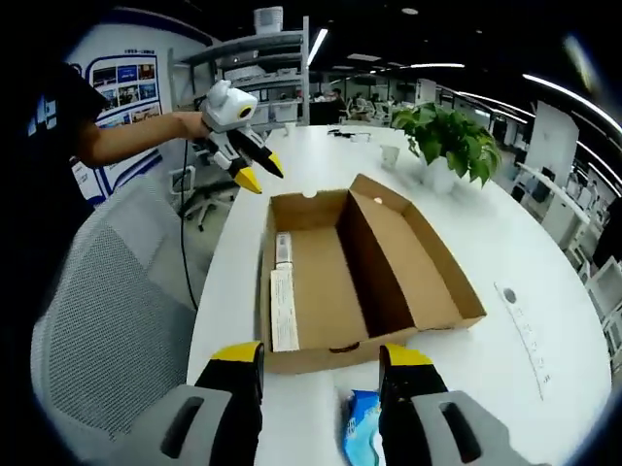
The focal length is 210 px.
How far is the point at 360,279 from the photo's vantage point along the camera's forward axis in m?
0.330

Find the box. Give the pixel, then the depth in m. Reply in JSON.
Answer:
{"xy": [327, 290], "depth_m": 0.319}

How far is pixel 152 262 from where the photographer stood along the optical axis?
25.4 centimetres

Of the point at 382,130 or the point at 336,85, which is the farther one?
the point at 336,85

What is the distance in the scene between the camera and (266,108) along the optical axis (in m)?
1.834

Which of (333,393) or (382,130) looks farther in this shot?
(382,130)

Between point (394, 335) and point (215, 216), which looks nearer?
point (394, 335)

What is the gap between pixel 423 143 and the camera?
49.5 cm

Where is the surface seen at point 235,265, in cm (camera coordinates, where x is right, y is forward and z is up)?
(-15.8, 36.1, -3.0)

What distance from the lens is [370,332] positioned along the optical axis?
0.868 feet

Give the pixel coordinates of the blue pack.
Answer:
(362,429)

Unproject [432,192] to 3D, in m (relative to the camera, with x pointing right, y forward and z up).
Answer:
(0.366, 0.583, 0.186)

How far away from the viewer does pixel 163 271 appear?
0.274 meters

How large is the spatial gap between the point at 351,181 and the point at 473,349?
1.826 feet

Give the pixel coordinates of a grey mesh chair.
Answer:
(102, 319)

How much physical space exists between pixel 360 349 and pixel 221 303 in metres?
0.234

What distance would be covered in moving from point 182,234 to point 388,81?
266.12 inches

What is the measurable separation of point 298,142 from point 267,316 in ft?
3.381

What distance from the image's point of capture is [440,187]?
58.6 centimetres

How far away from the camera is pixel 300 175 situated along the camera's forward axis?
652mm
